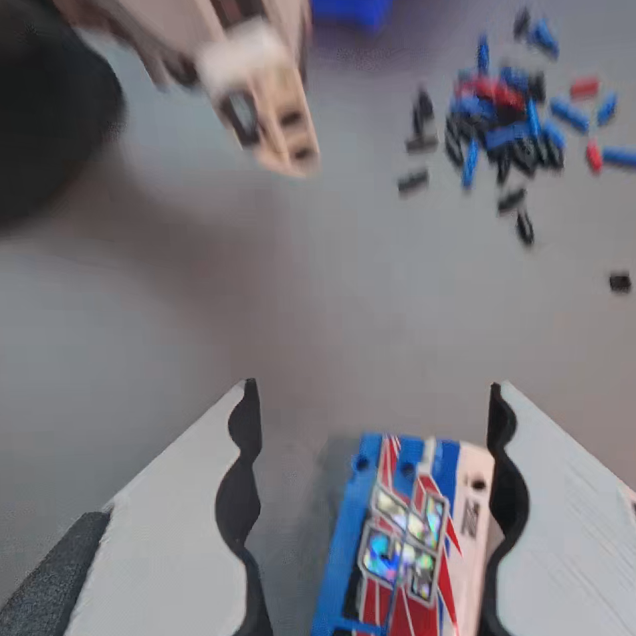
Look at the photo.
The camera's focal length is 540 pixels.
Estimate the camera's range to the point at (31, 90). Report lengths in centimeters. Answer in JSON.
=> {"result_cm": 30.5}
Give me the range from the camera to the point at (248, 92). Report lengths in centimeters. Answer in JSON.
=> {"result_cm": 10.4}
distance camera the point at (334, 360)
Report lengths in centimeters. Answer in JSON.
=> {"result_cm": 22.0}
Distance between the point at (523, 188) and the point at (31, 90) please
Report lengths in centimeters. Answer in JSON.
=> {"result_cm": 23.8}
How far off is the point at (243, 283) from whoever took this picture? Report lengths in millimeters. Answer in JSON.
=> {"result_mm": 247}
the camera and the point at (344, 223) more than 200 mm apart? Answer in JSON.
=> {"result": true}
